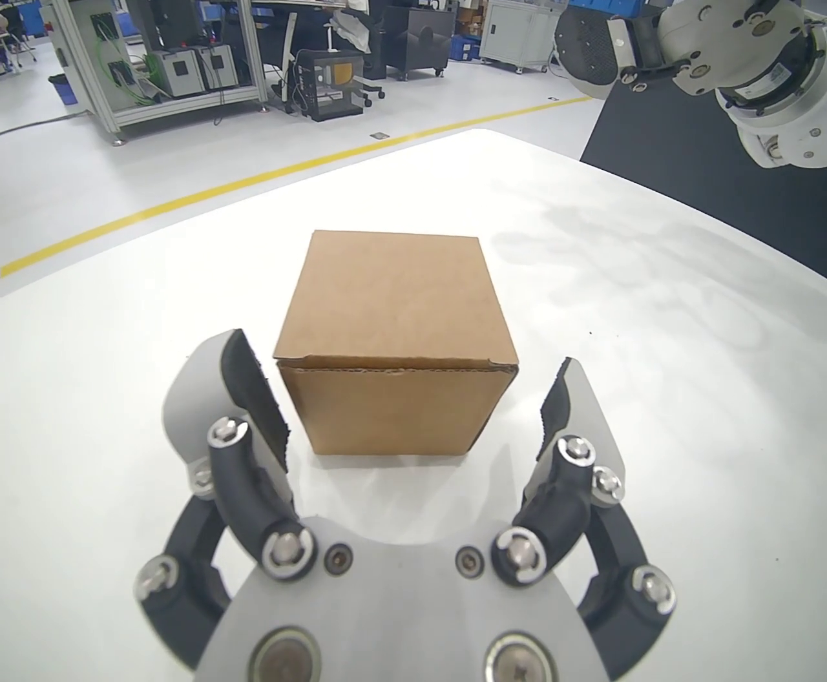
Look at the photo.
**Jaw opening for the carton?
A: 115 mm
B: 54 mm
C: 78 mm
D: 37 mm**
C

